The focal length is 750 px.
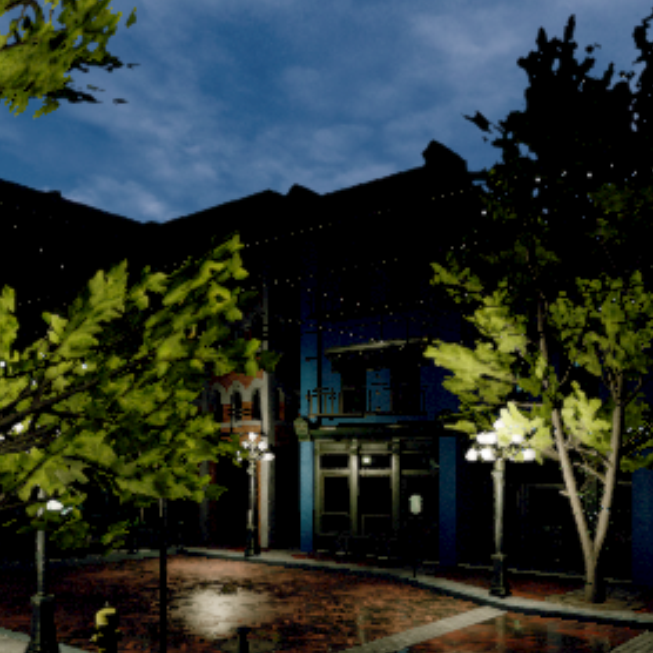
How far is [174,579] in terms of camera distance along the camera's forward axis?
17.8 metres

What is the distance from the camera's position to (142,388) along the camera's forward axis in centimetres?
421

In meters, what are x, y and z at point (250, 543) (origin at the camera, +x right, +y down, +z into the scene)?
(-2.30, 6.54, 21.53)

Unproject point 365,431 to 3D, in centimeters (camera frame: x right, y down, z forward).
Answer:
(110, 322, 2211)

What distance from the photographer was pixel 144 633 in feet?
39.0

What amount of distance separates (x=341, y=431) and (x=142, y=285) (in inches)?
773

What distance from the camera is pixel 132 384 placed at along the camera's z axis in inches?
174

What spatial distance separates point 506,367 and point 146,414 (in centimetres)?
1218

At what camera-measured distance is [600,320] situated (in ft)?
48.2

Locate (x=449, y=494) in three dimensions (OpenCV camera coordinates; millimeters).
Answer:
(3328, 4679, 20198)

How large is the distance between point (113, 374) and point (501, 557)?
1325 centimetres

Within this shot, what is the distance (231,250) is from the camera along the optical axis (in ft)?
11.8

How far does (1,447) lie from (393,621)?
11124mm

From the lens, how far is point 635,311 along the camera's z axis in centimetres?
1435

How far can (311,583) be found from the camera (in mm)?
17372

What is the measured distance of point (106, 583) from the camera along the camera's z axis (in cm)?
1697
